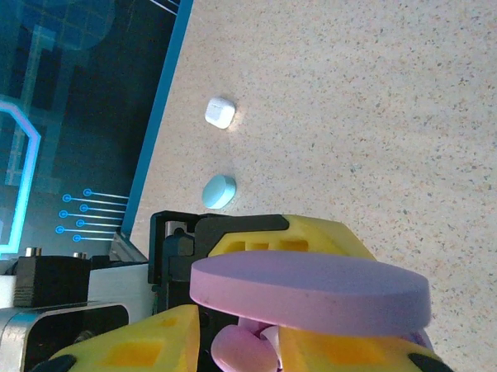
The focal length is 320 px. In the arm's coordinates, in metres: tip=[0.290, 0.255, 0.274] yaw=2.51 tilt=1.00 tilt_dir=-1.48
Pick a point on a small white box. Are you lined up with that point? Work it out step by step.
Small white box: pixel (220, 109)
Spot straight below the gripper: (460, 287)
Error right in the image ≈ -0.275 m
Error up in the image ≈ 0.266 m
Image right, in the arm's axes = (cos(yaw), sin(yaw)) = (cos(2.51), sin(2.51)) = (-0.807, 0.590)
Image up, in the arm's axes = (-sin(yaw), cos(yaw)) = (-0.590, -0.807)
Move = error right × image right + error up × image up = -0.275 × (-0.807, 0.590) + 0.266 × (-0.590, -0.807) = (0.065, -0.377) m
Target = tip + move = (0.290, 0.255) + (0.065, -0.377) = (0.355, -0.122) m
Distance to move = √(0.065² + (-0.377)²) = 0.383 m
Lined up (within 0.02 m)? 0.383 ≥ 0.02, so no
